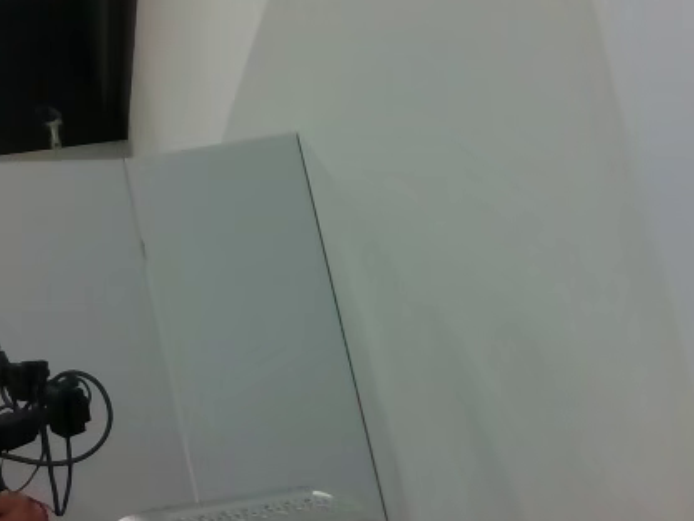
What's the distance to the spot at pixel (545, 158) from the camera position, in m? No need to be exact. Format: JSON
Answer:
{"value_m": 0.9}
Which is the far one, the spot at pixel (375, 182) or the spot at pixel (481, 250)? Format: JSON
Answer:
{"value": "spot at pixel (375, 182)"}
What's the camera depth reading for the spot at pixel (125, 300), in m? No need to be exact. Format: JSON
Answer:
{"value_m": 1.5}
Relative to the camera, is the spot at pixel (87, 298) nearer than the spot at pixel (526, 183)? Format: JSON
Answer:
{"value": false}
